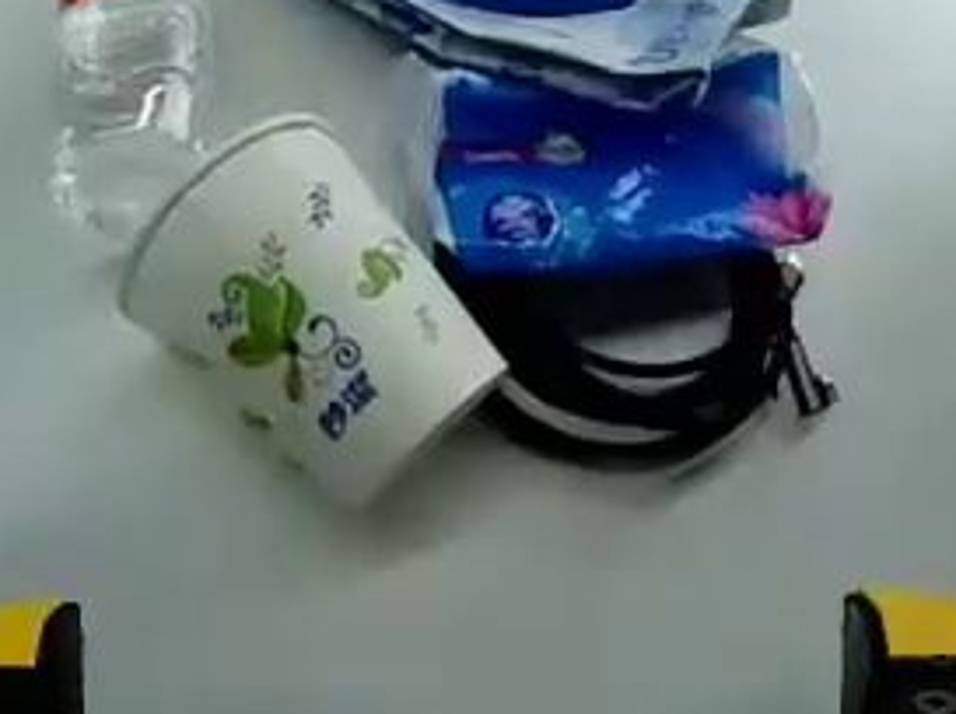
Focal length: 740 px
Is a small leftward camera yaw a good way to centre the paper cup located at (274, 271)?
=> yes
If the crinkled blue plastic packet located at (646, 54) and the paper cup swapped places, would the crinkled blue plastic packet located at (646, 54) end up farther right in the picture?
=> no
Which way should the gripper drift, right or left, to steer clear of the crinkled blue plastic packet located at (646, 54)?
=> left
